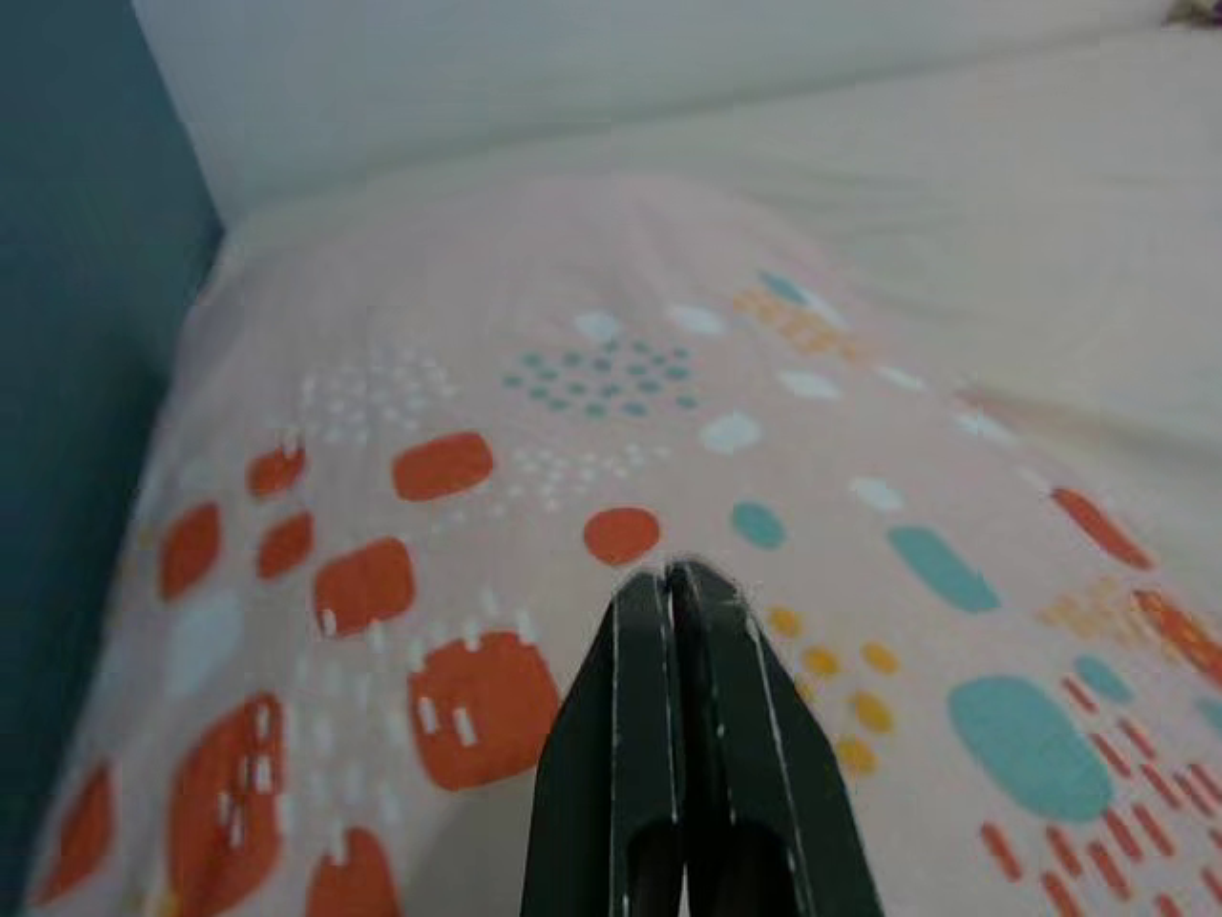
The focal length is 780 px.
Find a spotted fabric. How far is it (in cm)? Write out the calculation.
Location: (442, 478)
Edges: (126, 547), (1146, 547)
Apparent size = 1146 - 126 = 1020 px
Actual size ≈ 31.8 cm
Distance = focal length × actual size / apparent size = 780 × 31.8 / 1020 = 24.3 cm
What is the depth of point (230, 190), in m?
0.822
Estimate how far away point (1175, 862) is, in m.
0.149
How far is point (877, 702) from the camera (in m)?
0.170
